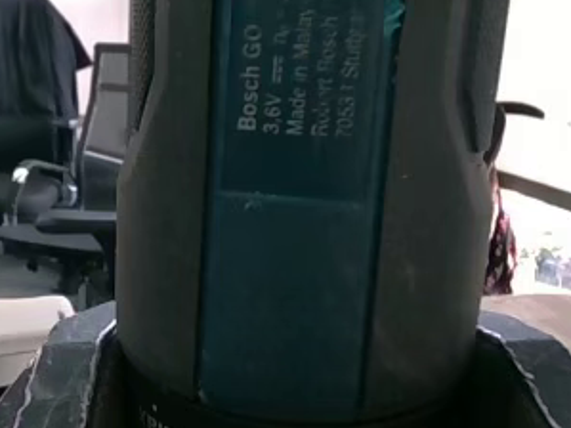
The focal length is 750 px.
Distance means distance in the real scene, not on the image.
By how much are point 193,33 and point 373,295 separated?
0.089 ft

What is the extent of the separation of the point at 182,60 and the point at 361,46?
1.5 cm

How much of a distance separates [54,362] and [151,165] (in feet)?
0.074

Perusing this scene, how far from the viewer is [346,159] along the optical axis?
6.3 centimetres

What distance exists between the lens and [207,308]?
0.067 meters

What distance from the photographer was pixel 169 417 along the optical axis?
71 millimetres

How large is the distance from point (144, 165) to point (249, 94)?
0.039 ft

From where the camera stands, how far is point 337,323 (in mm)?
66

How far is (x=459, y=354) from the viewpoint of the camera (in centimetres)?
7.3

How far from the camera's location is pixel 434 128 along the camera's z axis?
0.210ft

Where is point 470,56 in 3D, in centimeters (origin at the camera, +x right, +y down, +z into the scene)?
(1.6, -1.3, 6.5)

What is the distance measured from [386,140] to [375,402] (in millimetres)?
24

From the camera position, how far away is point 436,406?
0.073 m

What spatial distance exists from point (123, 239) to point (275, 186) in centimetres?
1.8

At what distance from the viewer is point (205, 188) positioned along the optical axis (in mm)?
64

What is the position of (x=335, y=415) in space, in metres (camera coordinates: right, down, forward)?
(0.005, 0.018, 0.068)

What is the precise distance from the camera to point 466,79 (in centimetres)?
6.5

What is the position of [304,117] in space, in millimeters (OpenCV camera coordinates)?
(2, -8, 62)
